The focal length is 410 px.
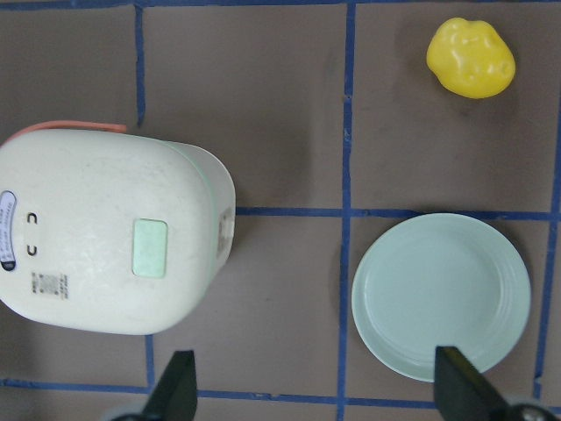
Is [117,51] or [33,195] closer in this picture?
[33,195]

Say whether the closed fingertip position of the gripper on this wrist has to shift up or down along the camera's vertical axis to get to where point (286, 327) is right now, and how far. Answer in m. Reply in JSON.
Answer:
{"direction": "down", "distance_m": 0.090}

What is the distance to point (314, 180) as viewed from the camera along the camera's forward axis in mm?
479

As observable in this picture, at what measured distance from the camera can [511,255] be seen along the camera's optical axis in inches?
18.18

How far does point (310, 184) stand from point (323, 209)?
33 mm

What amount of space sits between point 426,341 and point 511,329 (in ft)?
0.323

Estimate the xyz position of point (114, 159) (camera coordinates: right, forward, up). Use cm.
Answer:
(-12.9, 30.4, 3.7)

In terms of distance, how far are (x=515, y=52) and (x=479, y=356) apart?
13.90 inches

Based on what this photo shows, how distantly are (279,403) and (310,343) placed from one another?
0.300 ft

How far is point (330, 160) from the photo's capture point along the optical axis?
47.5 centimetres

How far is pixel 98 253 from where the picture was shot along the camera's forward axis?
0.311 m

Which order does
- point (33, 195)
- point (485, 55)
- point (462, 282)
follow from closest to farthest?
point (33, 195)
point (485, 55)
point (462, 282)

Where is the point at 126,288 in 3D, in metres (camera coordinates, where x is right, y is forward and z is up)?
(-0.124, 0.315, -0.062)

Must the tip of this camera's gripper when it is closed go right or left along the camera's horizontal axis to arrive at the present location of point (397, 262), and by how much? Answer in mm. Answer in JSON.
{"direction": "right", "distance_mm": 120}

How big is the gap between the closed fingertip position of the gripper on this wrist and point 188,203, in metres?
0.183

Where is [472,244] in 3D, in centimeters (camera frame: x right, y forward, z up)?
(21.6, 46.7, -4.2)

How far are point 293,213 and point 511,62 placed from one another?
0.281m

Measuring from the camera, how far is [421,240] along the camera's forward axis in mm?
472

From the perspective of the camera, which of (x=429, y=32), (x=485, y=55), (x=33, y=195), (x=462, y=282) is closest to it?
(x=33, y=195)

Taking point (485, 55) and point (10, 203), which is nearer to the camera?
point (10, 203)

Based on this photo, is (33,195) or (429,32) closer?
(33,195)

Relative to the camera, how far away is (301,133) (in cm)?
47.2

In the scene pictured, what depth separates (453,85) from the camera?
1.402 feet

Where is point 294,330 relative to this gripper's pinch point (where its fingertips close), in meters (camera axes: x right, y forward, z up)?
(0.001, 0.347, -0.093)

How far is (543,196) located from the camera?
465 millimetres

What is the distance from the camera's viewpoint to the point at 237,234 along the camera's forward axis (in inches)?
19.46

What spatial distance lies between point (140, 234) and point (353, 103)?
282 millimetres
